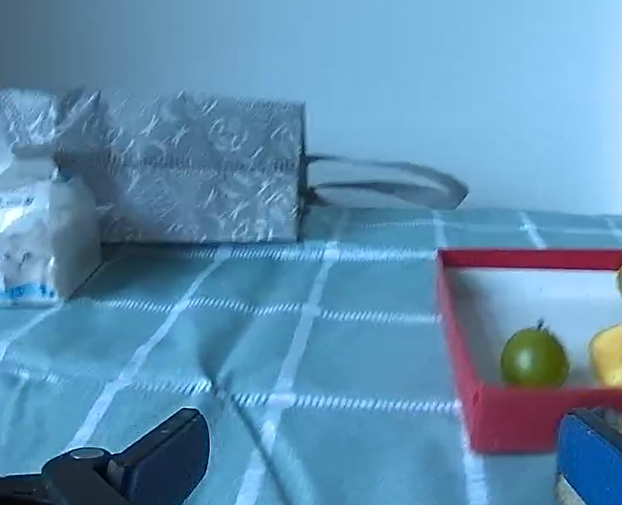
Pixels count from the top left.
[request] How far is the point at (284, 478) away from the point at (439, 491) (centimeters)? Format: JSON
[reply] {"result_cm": 6.2}
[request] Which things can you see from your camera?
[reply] I can see a silvery patterned bag, a whitish packet, a red-rimmed box with a green fruit and yellow items in it, a checked cloth and my gripper's fingers.
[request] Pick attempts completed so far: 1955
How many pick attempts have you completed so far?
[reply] I have completed 1955 pick attempts so far.
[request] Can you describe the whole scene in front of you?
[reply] A table is covered with a blue-green cloth with white lines, and a red-rimmed box on the right holds a round green fruit and something yellow. Towards the back left are a silvery patterned bag with a handle and a whitish plastic packet. The wall behind is plain and pale.
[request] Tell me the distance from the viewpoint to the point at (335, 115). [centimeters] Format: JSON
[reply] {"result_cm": 78.1}
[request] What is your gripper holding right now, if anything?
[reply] Nothing that I can see.
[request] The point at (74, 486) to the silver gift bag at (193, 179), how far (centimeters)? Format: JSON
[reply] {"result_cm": 44.4}
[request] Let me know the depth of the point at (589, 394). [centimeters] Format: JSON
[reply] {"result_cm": 22.6}
